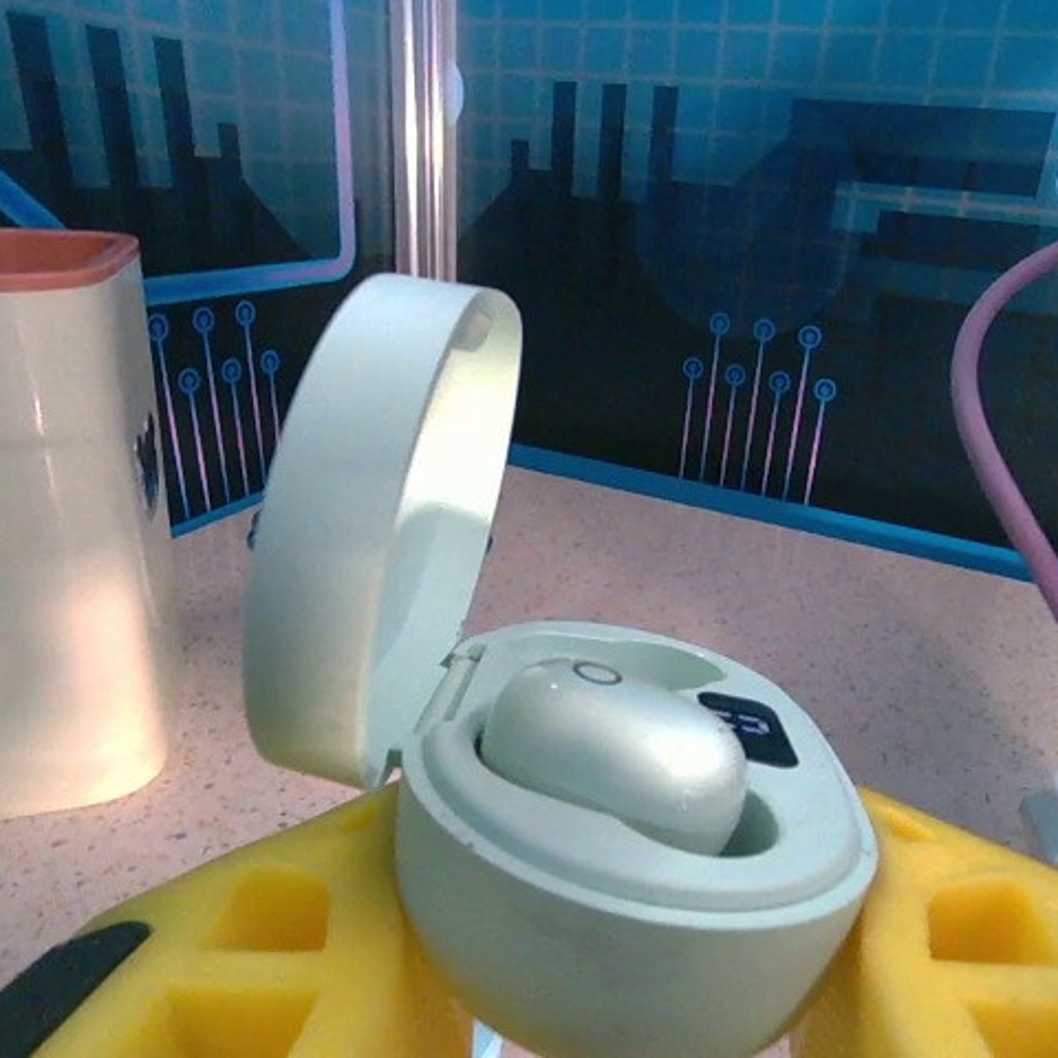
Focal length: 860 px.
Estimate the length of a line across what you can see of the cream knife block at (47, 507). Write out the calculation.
Real size ≈ 23.2 cm
Edge pixels: (47, 232), (47, 812)
Size in pixels = 812 − 232 = 580 px
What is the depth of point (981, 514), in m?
0.66
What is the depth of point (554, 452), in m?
0.79
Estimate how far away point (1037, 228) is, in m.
0.58
